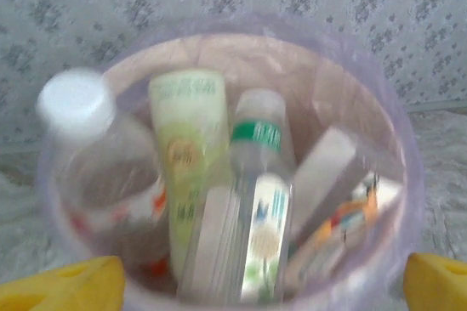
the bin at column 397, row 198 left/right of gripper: right
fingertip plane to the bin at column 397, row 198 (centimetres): 13
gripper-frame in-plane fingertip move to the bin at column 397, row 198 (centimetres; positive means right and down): [10, 6]
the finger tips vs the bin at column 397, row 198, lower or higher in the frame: lower
